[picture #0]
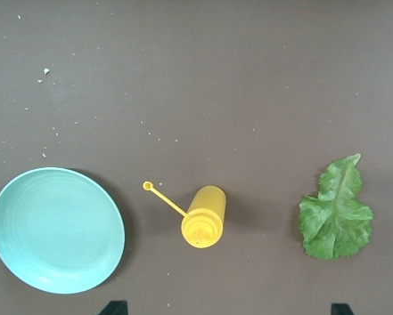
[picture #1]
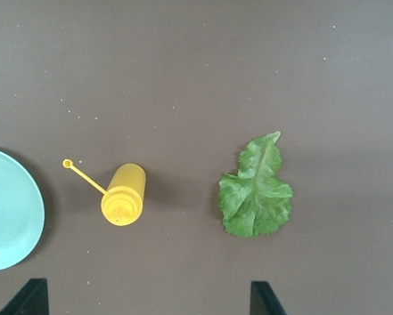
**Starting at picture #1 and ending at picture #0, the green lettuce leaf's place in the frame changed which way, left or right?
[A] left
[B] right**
[B] right

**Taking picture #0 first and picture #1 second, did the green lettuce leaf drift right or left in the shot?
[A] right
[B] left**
[B] left

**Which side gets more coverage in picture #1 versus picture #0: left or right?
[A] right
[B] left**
[A] right

